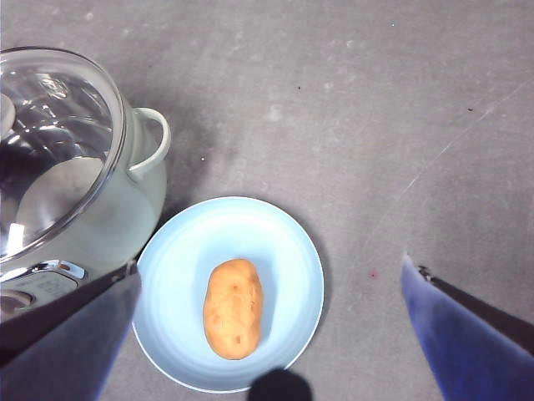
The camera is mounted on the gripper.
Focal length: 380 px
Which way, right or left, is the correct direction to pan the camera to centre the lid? left
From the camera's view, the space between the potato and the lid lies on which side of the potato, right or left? left
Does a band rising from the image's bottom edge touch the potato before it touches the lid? yes
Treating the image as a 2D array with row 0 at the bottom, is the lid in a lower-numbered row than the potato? no
